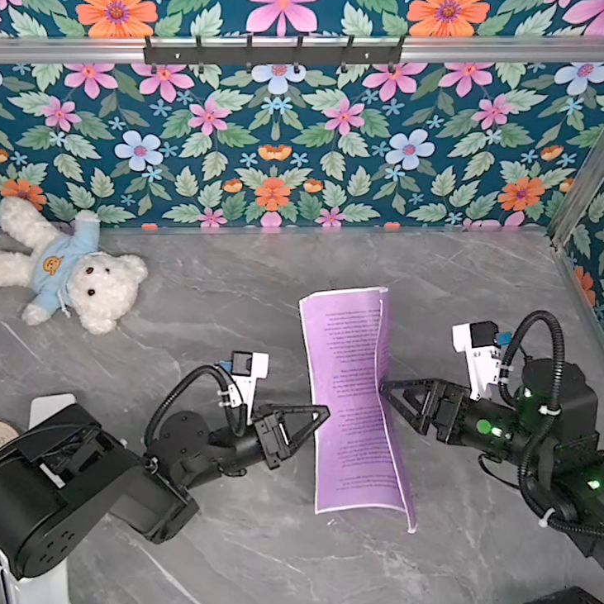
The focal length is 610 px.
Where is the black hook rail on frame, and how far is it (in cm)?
(199, 54), 93.0 cm
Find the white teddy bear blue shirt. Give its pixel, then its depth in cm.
(64, 268), 105.1 cm
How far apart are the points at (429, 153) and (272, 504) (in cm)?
68.5
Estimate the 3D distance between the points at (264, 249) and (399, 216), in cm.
29.0
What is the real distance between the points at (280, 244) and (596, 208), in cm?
60.5
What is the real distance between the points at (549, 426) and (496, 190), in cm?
72.8
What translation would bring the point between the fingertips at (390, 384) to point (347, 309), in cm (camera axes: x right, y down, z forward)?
-4.3, -9.2, 6.0
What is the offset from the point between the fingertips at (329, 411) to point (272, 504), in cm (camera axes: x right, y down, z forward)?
-6.8, 15.8, 10.3
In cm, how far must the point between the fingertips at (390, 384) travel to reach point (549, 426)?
21.3
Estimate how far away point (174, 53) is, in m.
0.93
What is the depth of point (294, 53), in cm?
93.2
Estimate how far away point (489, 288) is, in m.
1.14
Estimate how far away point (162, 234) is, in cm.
124.0
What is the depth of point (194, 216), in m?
1.23
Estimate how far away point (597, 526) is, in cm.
53.8
